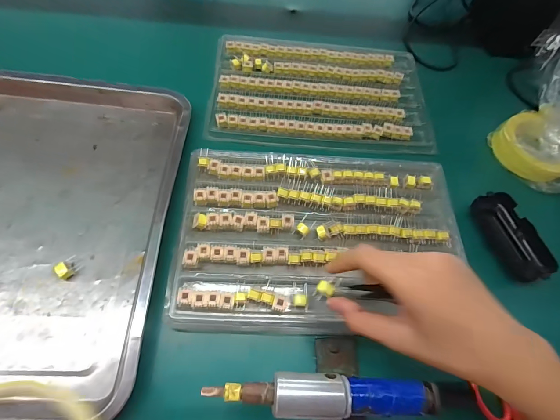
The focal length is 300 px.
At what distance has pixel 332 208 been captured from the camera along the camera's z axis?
357mm

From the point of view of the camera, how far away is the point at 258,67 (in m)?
0.468

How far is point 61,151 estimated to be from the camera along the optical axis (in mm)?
378

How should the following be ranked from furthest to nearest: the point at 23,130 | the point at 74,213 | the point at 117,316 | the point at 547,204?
1. the point at 547,204
2. the point at 23,130
3. the point at 74,213
4. the point at 117,316

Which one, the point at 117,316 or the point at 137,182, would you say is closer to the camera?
the point at 117,316

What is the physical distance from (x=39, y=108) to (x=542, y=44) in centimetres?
75.8

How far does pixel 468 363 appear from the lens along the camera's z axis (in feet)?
0.654

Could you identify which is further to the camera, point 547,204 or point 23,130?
point 547,204

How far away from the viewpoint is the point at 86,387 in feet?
0.885

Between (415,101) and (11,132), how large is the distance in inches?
22.13

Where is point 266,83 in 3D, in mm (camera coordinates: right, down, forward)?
(-19, -185, 443)

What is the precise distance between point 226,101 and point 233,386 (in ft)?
1.168

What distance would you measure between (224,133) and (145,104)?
118mm

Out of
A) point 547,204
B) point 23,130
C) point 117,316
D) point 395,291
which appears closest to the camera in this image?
point 395,291

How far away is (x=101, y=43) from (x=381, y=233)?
79.5cm

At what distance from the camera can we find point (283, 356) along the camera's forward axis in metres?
0.304

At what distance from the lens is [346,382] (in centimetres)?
18.9

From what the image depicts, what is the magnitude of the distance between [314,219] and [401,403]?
0.199 metres

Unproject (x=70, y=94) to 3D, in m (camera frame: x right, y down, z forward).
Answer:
(-0.278, -0.154, 0.405)

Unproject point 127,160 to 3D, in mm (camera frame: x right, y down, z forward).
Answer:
(-194, -63, 385)

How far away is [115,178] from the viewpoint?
1.218 ft

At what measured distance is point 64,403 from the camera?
18.3 cm

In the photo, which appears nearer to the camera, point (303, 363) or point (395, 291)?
point (395, 291)
